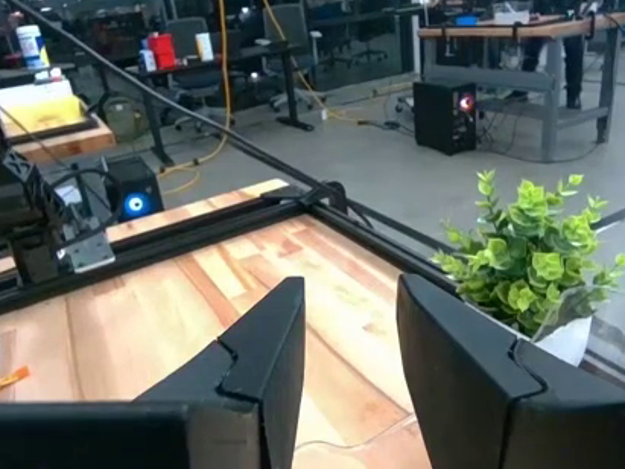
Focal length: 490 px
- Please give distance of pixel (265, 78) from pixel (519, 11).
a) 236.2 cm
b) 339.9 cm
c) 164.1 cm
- a
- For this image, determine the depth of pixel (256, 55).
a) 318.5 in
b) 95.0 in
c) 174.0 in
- c
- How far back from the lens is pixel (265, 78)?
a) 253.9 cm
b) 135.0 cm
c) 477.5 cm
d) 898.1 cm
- c
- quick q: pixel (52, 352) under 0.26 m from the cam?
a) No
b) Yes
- a
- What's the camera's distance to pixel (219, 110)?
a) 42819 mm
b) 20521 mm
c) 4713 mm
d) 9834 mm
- c
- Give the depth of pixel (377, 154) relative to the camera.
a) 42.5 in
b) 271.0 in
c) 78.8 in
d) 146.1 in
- d
